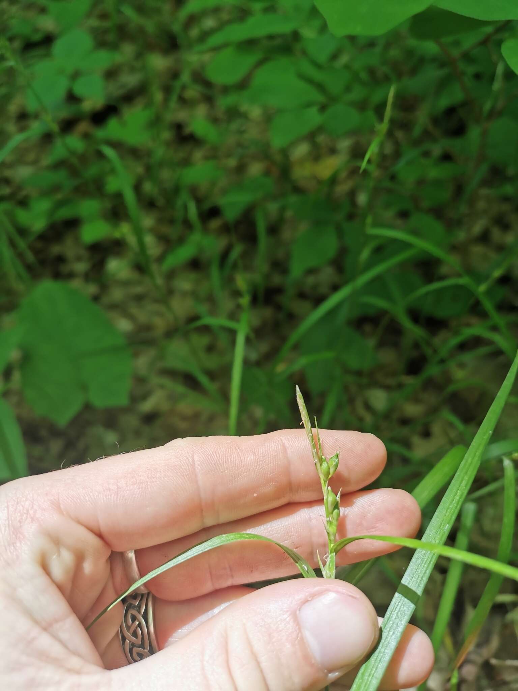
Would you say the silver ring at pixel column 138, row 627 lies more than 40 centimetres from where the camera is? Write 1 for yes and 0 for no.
0
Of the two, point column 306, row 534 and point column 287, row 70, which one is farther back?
Point column 287, row 70
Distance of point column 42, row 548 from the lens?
15.3 centimetres
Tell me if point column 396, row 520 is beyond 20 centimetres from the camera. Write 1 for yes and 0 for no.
0
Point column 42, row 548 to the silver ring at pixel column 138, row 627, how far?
3.7 centimetres
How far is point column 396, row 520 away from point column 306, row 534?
2.4 centimetres
